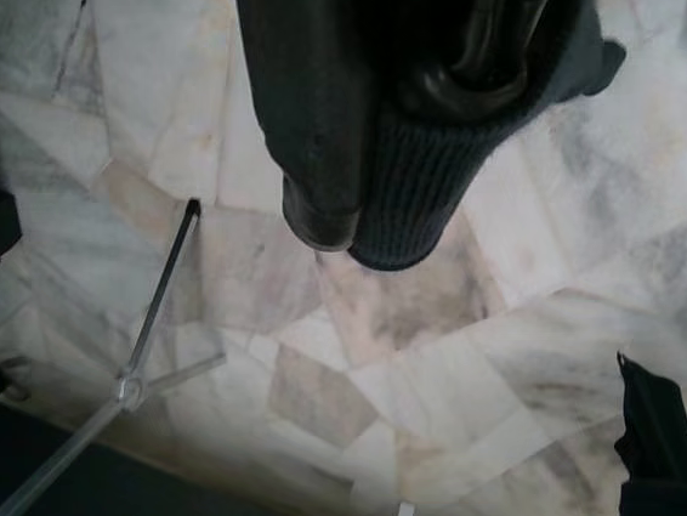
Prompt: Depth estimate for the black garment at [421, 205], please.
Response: 7.1 centimeters

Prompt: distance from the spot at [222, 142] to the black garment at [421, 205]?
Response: 85.4 centimeters

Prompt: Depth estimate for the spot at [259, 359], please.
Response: 113.6 centimeters

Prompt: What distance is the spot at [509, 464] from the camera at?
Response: 107.4 centimeters

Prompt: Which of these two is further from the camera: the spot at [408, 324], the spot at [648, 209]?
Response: the spot at [408, 324]

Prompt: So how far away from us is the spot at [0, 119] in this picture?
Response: 97.9 centimeters

